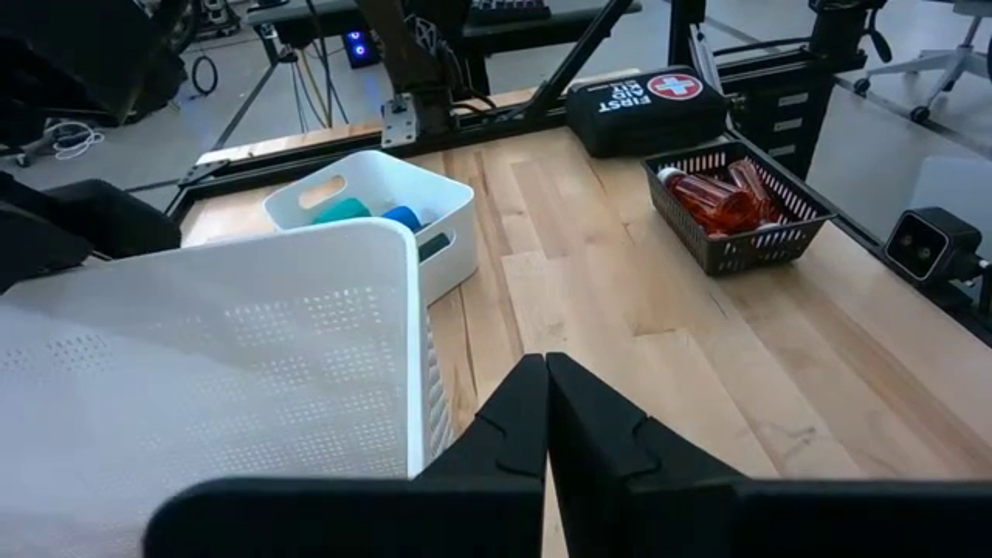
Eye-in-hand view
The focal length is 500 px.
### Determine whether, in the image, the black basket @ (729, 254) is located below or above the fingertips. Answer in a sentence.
The black basket @ (729, 254) appears above the fingertips in the image.

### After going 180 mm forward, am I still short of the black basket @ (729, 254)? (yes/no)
yes

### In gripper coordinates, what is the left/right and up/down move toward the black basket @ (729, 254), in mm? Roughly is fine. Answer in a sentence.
Move 184 mm to the right and 68 mm down.

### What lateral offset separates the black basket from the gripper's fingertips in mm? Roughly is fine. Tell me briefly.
184 mm to the right, roughly.

